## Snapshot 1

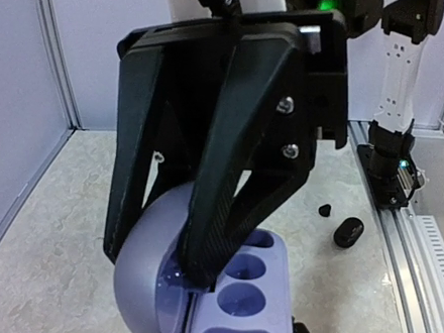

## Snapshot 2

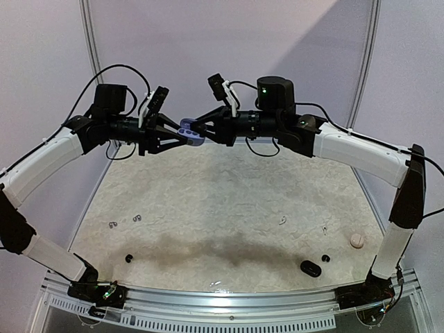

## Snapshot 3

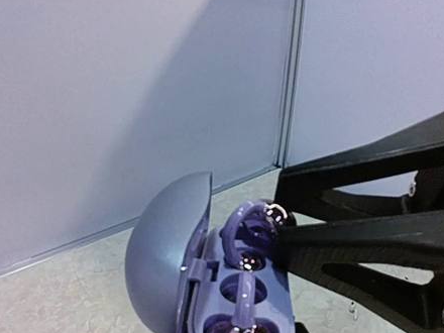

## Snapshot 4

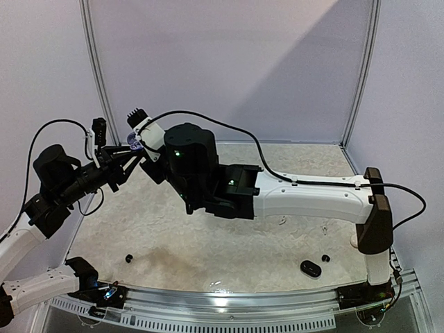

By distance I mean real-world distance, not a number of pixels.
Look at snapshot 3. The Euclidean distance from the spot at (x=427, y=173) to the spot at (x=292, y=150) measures 38.3 inches.
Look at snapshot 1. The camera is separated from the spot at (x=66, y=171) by 28.6 inches.
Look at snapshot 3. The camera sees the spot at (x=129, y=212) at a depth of 29.7 inches.
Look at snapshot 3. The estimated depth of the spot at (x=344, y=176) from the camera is 4.1 inches.
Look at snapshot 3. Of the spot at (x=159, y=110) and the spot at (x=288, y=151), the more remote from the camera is the spot at (x=288, y=151).
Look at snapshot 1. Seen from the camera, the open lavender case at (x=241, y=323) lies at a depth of 3.1 inches.
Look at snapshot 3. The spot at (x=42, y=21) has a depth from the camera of 19.0 inches.
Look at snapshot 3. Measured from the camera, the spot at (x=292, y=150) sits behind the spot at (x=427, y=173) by 37.8 inches.
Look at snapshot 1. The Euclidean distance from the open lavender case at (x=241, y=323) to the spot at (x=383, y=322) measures 17.8 inches.
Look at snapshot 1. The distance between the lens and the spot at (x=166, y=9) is 27.9 inches.
